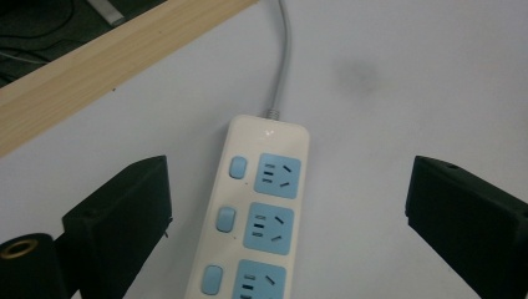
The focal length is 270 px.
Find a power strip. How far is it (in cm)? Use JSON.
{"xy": [244, 259], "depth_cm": 19.1}
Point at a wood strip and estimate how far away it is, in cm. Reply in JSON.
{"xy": [46, 96], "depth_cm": 29.0}
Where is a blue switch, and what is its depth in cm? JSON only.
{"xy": [212, 282], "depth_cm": 18.4}
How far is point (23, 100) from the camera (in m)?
0.287
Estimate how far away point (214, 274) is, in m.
0.186
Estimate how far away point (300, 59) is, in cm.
30.2
